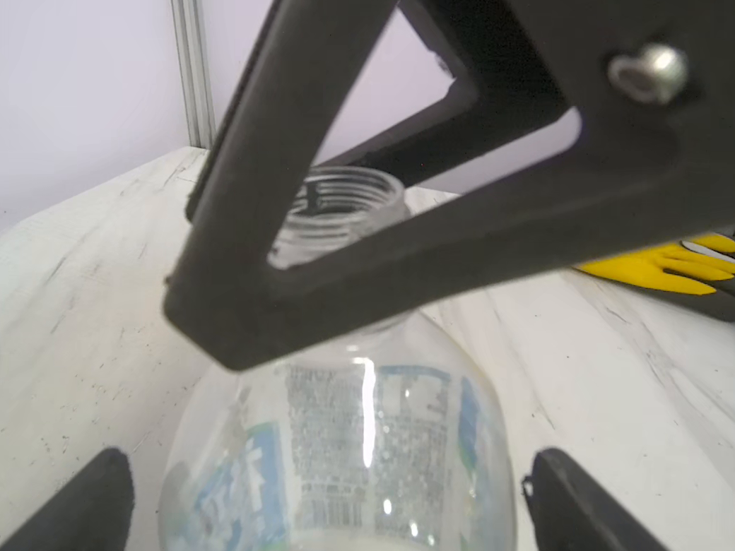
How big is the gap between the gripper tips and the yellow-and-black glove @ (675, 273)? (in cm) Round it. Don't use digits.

forty-two centimetres

